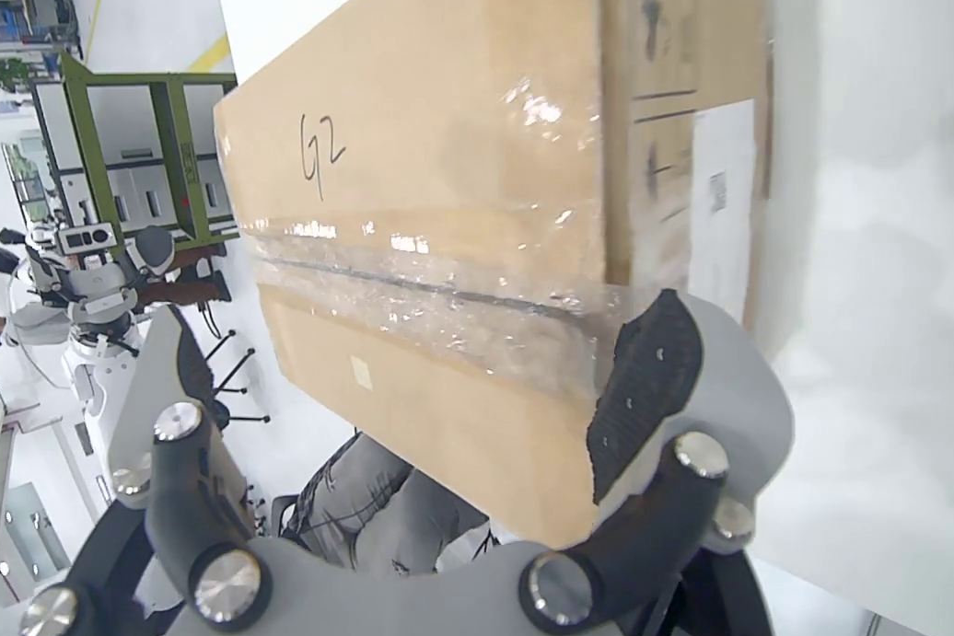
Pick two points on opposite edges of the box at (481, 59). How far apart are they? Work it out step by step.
True span: about 21.5 cm
Edge pixels: (305, 35), (767, 100)
Span in the image = sqrt((767 - 305)^2 + (100 - 35)^2) = 467 px
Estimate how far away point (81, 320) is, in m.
0.494
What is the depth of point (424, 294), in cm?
19.5
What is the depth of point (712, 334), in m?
0.077
